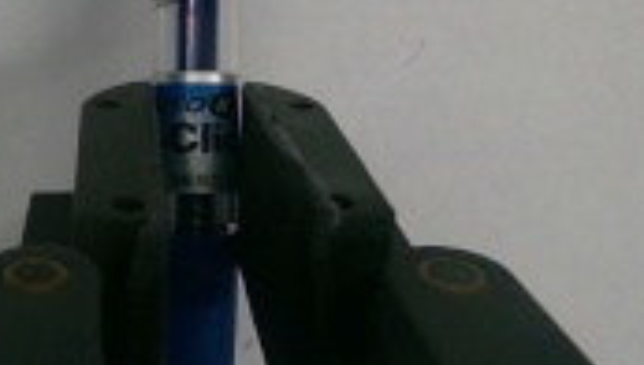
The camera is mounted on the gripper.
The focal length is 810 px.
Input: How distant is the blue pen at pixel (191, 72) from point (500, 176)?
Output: 3.3 inches
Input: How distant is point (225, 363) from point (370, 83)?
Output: 2.6 inches
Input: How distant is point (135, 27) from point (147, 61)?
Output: 0.2 inches
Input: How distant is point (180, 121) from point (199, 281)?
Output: 0.7 inches
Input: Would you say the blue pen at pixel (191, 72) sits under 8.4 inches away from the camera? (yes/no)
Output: yes
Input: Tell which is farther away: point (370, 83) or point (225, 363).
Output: point (370, 83)
